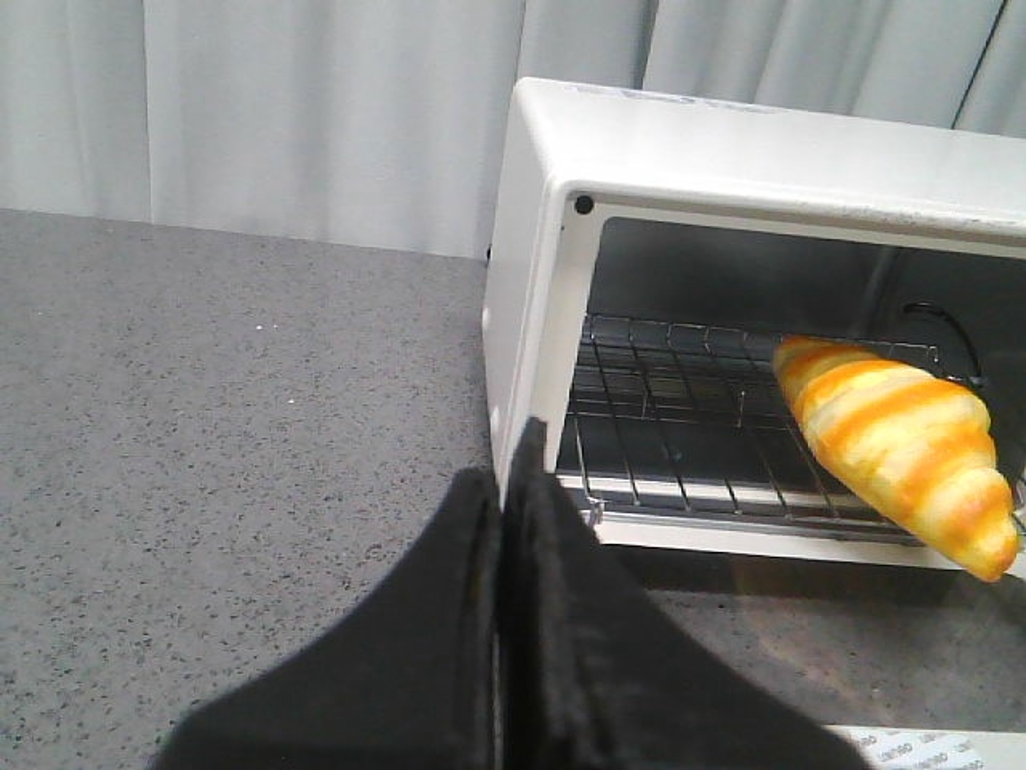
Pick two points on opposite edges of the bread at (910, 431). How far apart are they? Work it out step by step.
Physical span ≈ 6.9 cm
Edge pixels: (864, 503), (944, 379)
Span in the image = √((944 - 864)² + (503 - 379)²) = 148 px
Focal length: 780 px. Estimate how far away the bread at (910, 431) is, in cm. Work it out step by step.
Distance from the camera = focal length · physical span / span in the image = 780 · 6.9 / 148 = 36.4 cm
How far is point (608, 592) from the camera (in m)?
0.083
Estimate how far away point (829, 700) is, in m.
0.351
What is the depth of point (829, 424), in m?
0.370
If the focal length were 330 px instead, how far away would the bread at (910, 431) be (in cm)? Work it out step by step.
Distance from the camera = focal length · physical span / span in the image = 330 · 6.9 / 148 = 15.4 cm
